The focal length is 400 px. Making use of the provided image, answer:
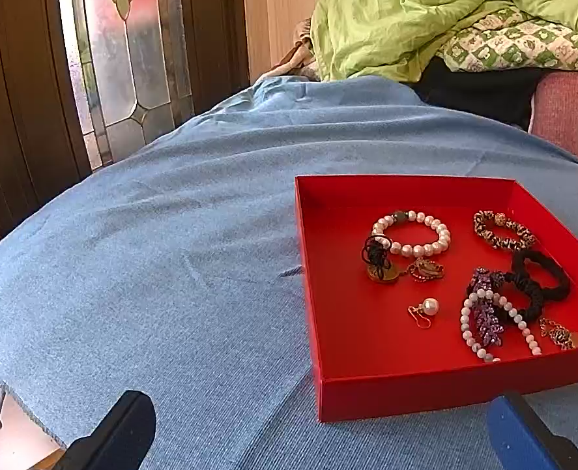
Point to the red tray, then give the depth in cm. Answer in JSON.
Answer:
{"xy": [456, 397], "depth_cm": 18.6}

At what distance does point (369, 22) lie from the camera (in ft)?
2.328

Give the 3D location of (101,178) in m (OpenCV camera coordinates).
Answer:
(-0.245, -0.078, 0.480)

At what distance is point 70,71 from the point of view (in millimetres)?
769

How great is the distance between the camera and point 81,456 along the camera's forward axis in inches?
2.79

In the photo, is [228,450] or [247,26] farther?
[247,26]

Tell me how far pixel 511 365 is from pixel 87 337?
279 mm

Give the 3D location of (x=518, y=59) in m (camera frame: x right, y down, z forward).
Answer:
(0.411, -0.338, 0.601)

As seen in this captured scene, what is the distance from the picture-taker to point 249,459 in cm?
18.1

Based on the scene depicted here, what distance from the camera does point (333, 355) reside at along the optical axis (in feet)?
0.759

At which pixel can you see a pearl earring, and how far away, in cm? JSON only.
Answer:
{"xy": [426, 309], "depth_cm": 25.1}

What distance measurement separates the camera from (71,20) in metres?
0.719

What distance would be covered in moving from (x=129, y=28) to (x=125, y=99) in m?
0.188

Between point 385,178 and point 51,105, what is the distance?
2.500 ft

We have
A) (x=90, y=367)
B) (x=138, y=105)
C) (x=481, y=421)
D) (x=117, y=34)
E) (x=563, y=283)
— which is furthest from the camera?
(x=138, y=105)

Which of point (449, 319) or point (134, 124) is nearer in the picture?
point (449, 319)

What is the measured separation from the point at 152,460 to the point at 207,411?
44 millimetres

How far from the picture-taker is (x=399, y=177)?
376 mm

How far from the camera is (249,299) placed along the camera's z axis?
0.282 meters
